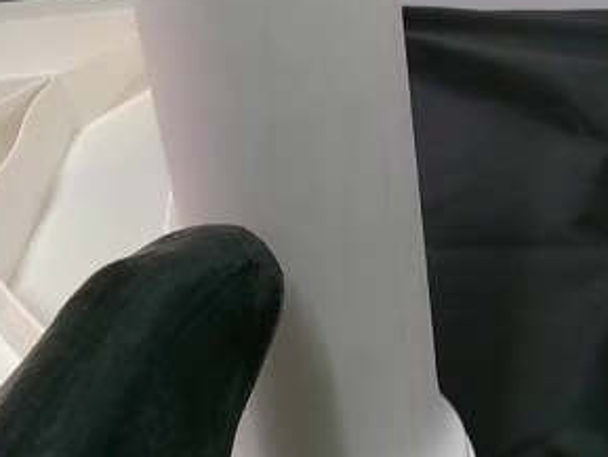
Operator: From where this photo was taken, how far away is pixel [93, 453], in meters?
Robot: About 0.066 m
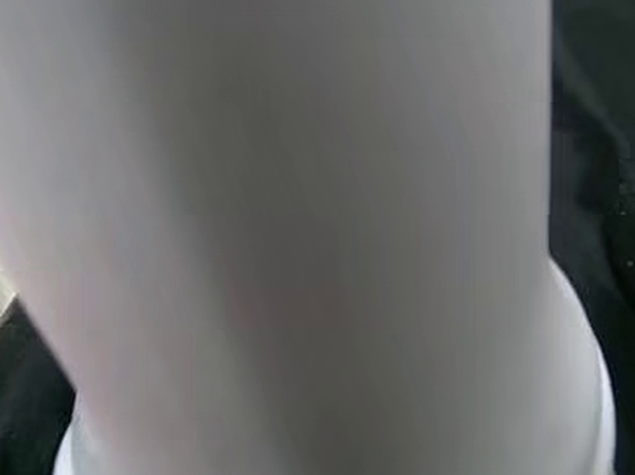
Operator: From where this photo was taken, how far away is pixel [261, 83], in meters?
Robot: About 0.049 m
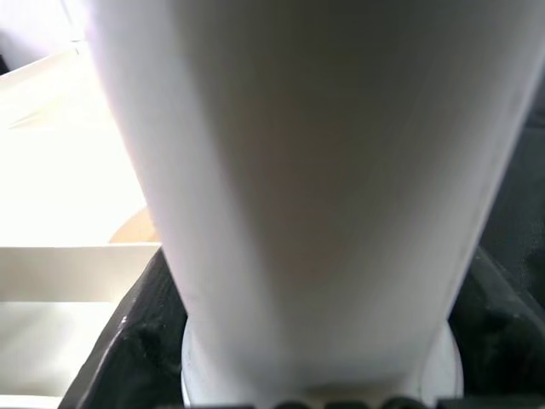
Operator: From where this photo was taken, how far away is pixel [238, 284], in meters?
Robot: About 0.056 m
